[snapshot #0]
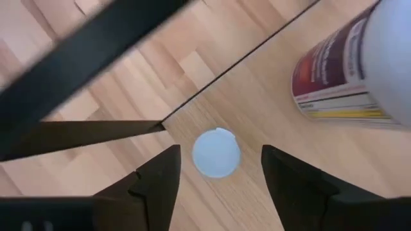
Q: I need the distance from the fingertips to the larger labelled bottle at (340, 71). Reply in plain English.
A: The distance separating the larger labelled bottle at (340, 71) from the fingertips is 69 mm.
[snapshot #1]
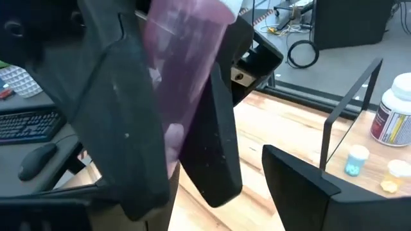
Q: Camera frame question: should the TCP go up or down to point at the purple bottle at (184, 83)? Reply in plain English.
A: To point right at the purple bottle at (184, 83), the image-frame shift for the gripper is up.
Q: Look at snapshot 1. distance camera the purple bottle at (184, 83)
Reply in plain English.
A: Relative to the camera, the purple bottle at (184, 83) sits at a depth of 62 mm.
